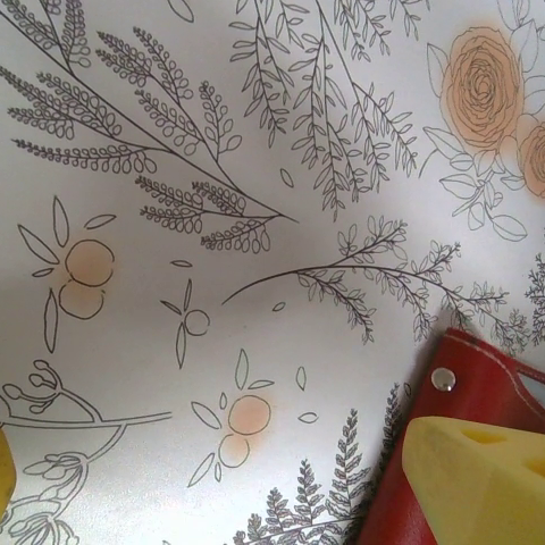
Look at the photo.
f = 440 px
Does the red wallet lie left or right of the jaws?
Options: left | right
right

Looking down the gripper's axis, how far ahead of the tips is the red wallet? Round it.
3cm

